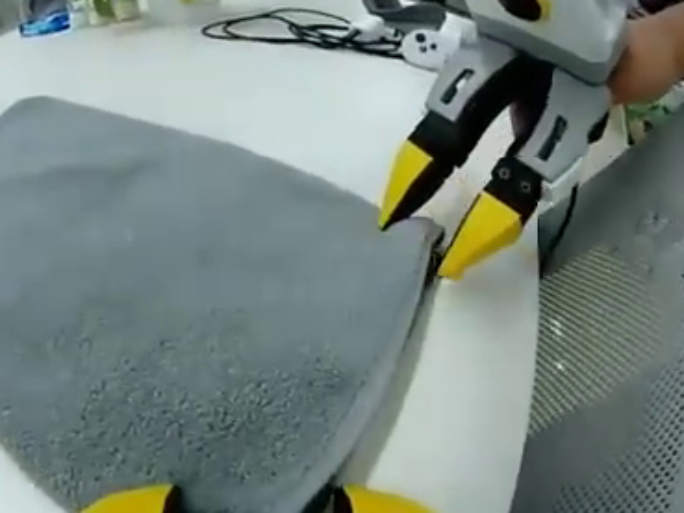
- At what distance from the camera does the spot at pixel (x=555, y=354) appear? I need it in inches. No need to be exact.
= 7
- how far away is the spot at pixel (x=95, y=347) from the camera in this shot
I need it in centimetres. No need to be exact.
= 13
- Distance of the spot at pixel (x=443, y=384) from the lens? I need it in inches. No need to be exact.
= 6
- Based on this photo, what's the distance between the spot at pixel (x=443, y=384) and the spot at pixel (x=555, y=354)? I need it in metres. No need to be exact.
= 0.07
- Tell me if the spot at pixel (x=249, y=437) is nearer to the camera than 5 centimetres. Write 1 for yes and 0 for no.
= 0
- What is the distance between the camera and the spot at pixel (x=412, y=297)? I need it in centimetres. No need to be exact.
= 18
